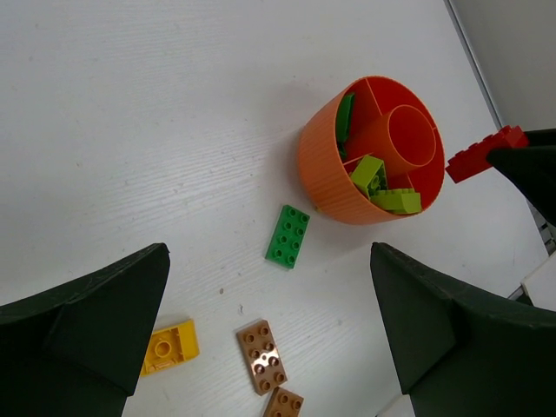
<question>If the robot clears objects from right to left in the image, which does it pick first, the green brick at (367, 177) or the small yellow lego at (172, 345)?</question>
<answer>The green brick</answer>
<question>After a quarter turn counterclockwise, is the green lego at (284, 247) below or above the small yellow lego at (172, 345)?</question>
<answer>Above</answer>
